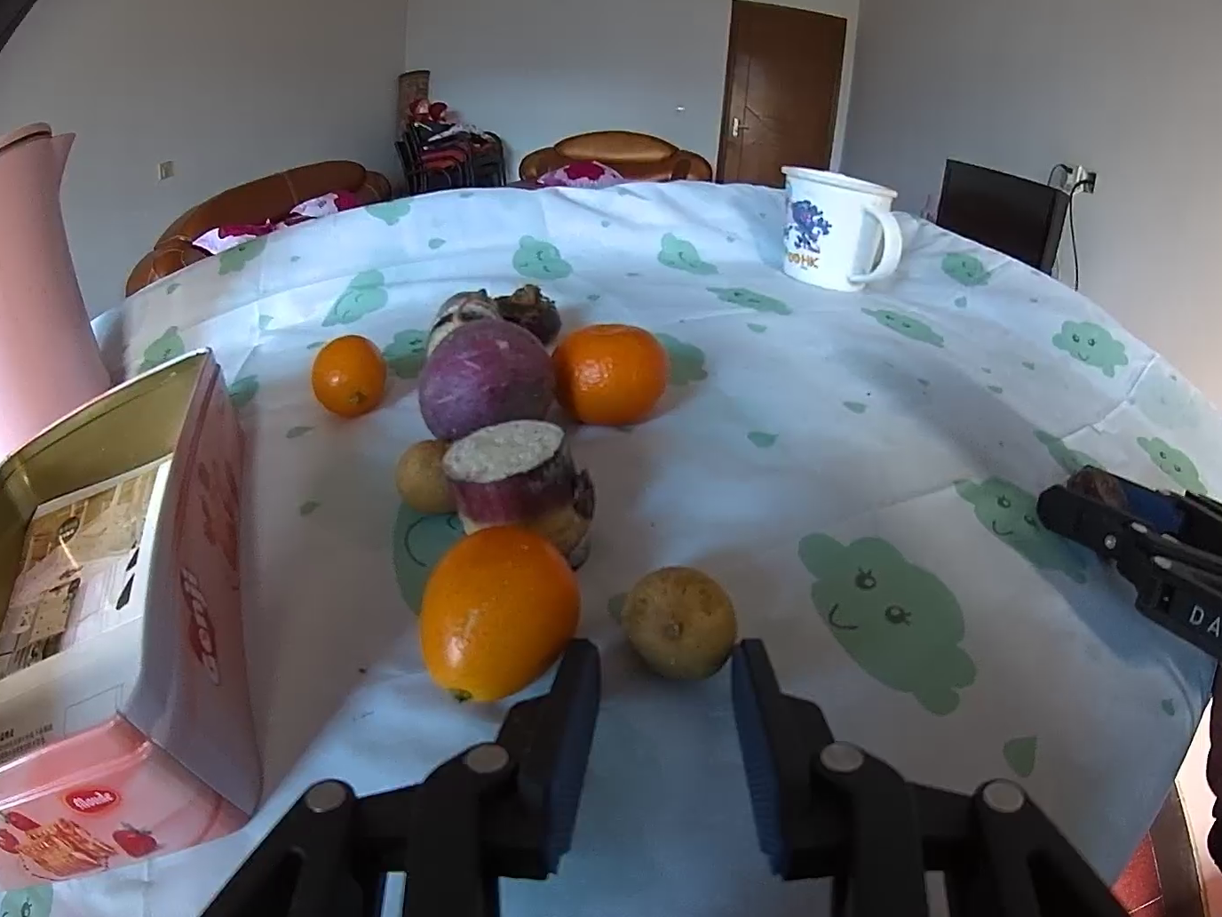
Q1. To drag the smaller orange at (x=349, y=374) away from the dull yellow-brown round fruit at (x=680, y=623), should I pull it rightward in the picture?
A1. No.

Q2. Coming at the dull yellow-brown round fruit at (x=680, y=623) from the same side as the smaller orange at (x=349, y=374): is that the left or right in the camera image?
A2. Left.

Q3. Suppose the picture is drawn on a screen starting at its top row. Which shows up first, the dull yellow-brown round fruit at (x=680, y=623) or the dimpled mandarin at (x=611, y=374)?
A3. The dimpled mandarin.

